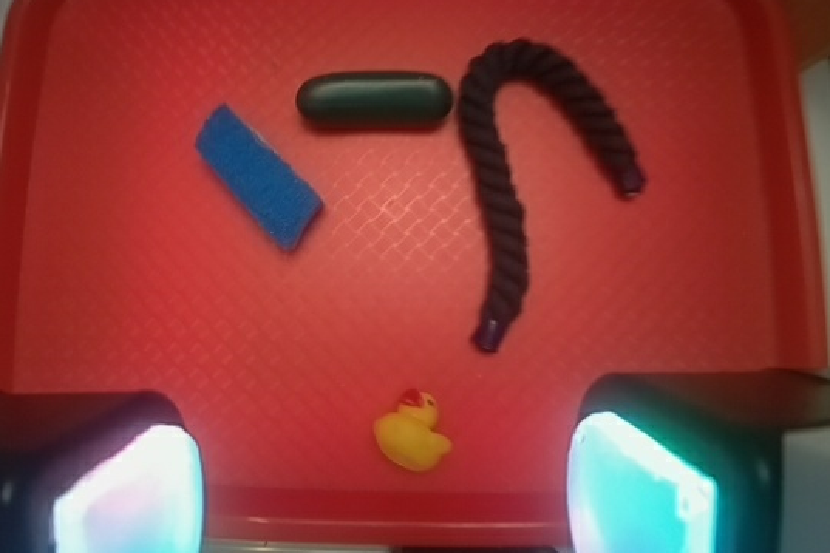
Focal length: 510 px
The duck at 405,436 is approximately 3 centimeters in width.
